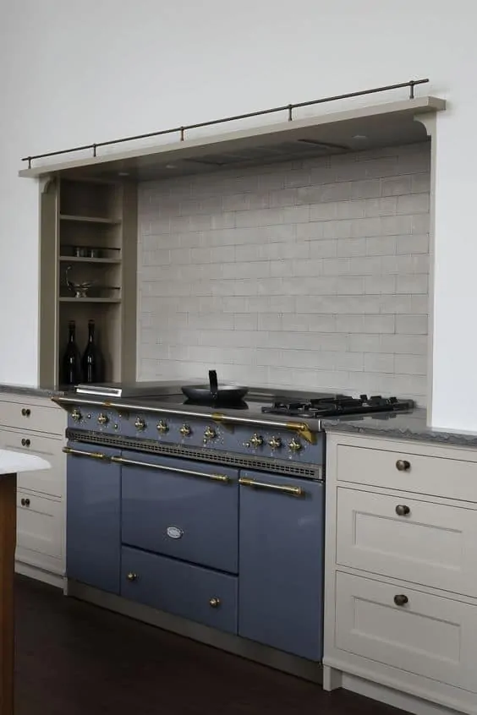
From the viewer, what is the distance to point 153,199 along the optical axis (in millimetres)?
5949

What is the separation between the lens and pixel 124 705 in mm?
3873

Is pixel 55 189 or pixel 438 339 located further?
pixel 55 189

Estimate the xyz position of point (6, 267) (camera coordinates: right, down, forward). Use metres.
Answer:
(-1.34, -0.52, 6.05)

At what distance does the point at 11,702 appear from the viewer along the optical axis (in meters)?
3.22

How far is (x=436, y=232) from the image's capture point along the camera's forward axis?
378 centimetres

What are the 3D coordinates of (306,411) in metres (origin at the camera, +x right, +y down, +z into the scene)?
(0.27, 0.21, 4.12)

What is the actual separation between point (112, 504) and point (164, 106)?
192 centimetres

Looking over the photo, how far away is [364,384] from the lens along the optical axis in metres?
4.80

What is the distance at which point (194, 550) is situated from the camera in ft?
14.9

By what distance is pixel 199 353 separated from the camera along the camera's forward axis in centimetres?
566

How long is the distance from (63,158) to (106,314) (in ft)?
3.17

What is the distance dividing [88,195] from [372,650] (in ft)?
10.9

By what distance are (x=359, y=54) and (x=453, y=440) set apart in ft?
5.17

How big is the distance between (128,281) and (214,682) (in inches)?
105

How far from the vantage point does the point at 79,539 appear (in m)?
5.20

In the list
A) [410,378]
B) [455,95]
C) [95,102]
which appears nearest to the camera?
[455,95]

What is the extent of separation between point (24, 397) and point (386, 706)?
2.65m

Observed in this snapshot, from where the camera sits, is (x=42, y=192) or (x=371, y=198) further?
(x=42, y=192)

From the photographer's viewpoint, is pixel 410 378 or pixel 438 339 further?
pixel 410 378

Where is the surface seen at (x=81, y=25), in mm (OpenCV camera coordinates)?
(-838, -1772, 5582)

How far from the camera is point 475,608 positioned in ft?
11.5

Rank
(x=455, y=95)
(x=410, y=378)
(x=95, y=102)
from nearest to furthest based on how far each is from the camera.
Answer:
(x=455, y=95), (x=410, y=378), (x=95, y=102)
